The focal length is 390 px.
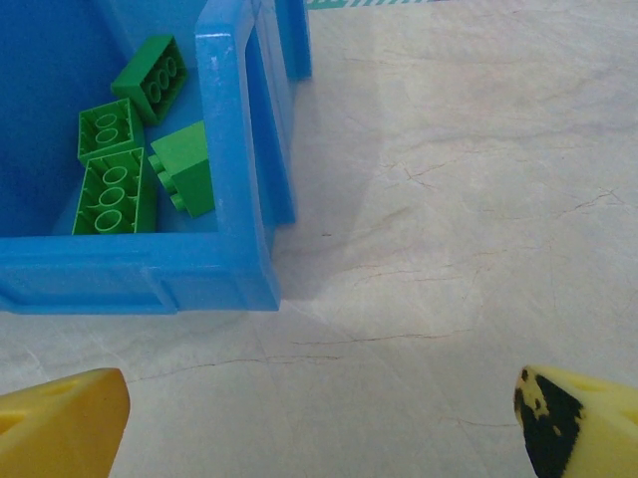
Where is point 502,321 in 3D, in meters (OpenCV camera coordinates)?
(0.078, 0.034, 0.162)

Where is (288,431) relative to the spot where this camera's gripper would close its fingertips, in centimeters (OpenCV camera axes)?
(-1.1, 3.6, 5.2)

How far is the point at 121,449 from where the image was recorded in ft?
0.481

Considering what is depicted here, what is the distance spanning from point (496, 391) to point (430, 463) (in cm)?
3.7

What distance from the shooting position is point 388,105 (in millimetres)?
258

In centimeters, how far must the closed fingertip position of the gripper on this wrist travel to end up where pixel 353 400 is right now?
6.3

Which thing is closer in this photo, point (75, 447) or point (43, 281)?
point (75, 447)

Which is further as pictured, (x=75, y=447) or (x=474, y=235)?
(x=474, y=235)

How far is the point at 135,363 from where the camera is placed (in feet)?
0.548

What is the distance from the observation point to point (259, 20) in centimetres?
12.5

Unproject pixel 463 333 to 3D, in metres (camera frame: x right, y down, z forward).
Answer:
(0.061, 0.038, 0.160)

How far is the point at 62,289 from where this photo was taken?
0.142 m

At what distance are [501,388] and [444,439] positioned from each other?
1.17 inches

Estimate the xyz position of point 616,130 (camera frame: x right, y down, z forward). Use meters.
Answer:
(0.173, -0.063, 0.222)

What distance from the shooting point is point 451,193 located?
0.206 metres

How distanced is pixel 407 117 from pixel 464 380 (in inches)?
6.53

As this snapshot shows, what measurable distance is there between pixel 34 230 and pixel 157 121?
0.103 metres

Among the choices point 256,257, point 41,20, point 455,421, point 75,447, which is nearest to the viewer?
point 75,447

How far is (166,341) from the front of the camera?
0.564 feet

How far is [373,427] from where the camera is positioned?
143mm

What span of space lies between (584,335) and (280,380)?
123 mm

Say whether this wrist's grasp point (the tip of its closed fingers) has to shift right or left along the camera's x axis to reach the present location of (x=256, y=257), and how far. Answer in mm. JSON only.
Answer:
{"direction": "left", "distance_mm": 19}

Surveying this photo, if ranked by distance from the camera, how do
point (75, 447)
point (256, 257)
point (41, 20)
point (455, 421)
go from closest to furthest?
point (75, 447) → point (256, 257) → point (455, 421) → point (41, 20)

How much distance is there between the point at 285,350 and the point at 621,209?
0.574ft

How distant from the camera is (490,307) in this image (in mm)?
166

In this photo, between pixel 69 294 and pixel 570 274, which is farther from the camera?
pixel 570 274

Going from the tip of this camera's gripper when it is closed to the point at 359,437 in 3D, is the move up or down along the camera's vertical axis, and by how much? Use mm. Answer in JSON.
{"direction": "down", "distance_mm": 36}
